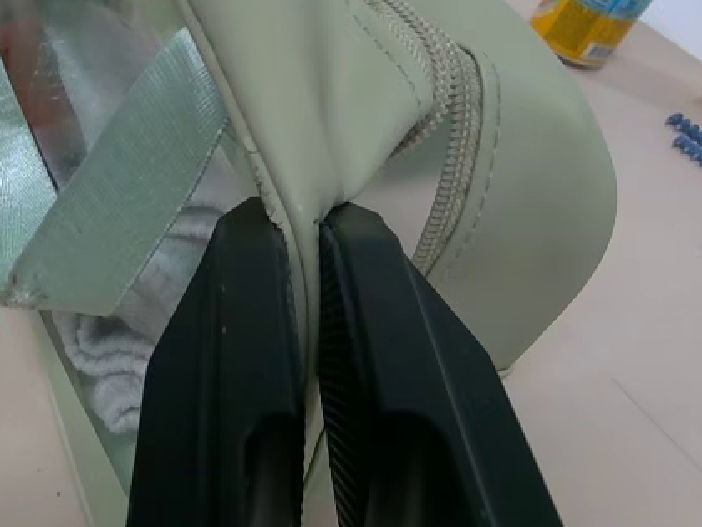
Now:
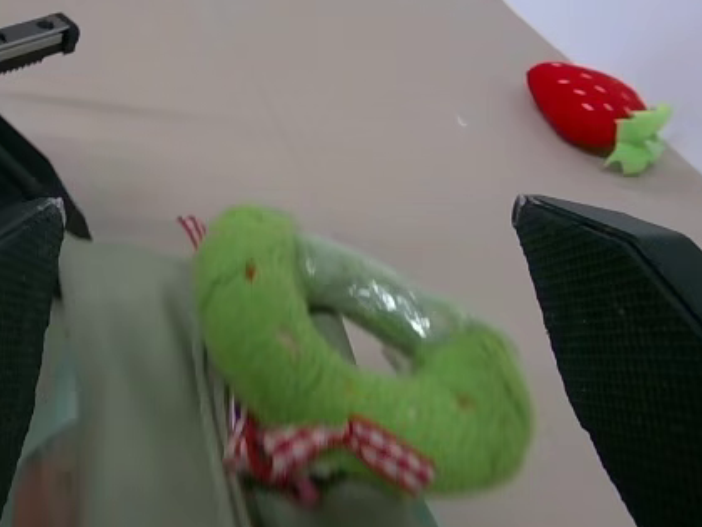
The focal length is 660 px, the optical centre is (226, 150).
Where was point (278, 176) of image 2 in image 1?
out of view
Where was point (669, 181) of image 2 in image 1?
out of view
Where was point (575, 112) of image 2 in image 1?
out of view
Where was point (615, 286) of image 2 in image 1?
on the gripper
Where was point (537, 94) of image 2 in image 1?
out of view
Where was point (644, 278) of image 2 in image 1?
on the gripper
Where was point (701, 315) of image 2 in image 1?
on the gripper
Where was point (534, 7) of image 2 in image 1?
out of view
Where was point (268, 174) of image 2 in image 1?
out of view
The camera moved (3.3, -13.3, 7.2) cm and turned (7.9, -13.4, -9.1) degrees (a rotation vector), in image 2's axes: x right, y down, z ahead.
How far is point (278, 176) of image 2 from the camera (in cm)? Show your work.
In image 1: out of view, so can't triangulate
Depth ≈ 42.4 cm
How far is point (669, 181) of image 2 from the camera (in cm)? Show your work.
In image 1: out of view, so can't triangulate
Depth ≈ 54.4 cm
